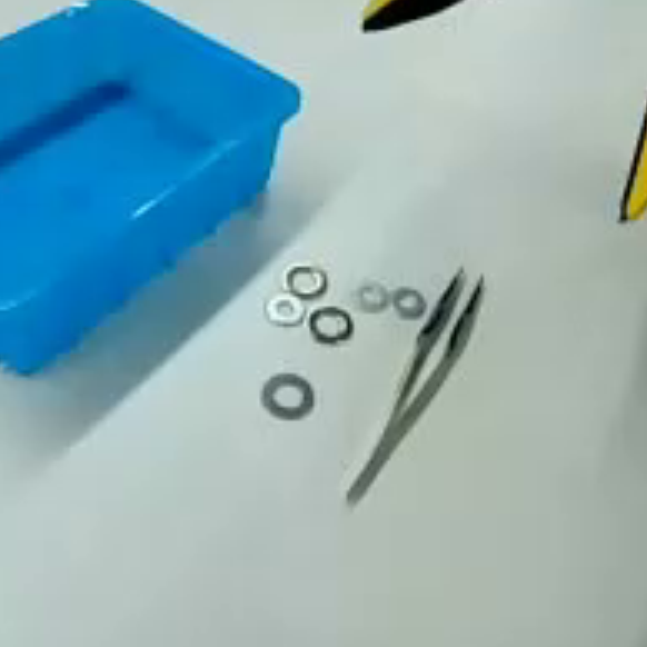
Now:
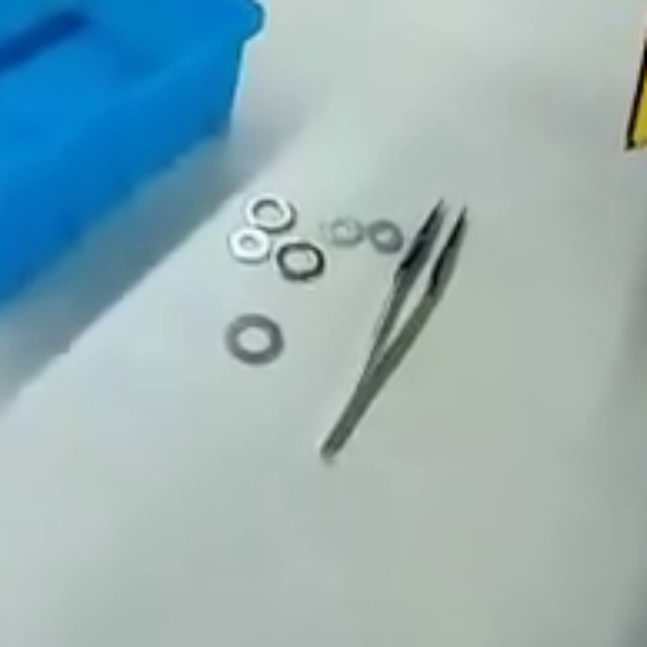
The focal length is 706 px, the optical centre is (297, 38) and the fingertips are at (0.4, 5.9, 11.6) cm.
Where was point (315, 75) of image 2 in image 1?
[345, 145]
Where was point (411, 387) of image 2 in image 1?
[429, 440]
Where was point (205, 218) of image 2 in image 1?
[244, 284]
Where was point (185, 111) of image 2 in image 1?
[225, 185]
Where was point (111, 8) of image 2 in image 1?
[154, 81]
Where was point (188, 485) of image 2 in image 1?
[226, 525]
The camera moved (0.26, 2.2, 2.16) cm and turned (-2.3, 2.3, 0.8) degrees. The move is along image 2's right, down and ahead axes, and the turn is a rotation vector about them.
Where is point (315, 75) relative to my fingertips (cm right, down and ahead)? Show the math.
In image 1: (345, 145)
Lens distortion: small
With the camera's turn undone = (345, 145) rotated by (2.3, -2.3, -0.8) degrees = (318, 116)
Parallax in y = 116 - 75 = 41 px
Pixels from centre = 116 - 38 = 78 px
Depth = (focal length · move down - pixels from centre · move ahead) / parallax = (706 · 2.2 - 78 · 2.16) / 41 = (1553.2 - 168.48) / 41 = 1384.72 / 41 = 33.8 cm
Right of the camera = (x - centre x) · depth / focal length = (315 - 297) · 33.8 / 706 = 0.9 cm
Down from the camera = (y - centre y) · depth / focal length = (75 - 38) · 33.8 / 706 = 1.8 cm
Offset = (right, down, depth) - fingertips = (0.9, 1.8, 33.8) - (0.4, 5.9, 11.6) = (0.5, -4.1, 22.2) cm
Is that point where the fingertips would close? no
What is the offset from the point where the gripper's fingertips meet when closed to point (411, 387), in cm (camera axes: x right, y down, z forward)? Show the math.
In image 1: (429, 440)
Lens distortion: too large to triangulate
Estimated depth ≈ 20.8 cm
Right of the camera ≈ 3.7 cm
Down from the camera ≈ 11.4 cm
Offset = (right, down, depth) - fingertips = (3.7, 11.4, 20.8) - (0.4, 5.9, 11.6) = (3.3, 5.5, 9.2) cm
Is that point where the fingertips would close? no
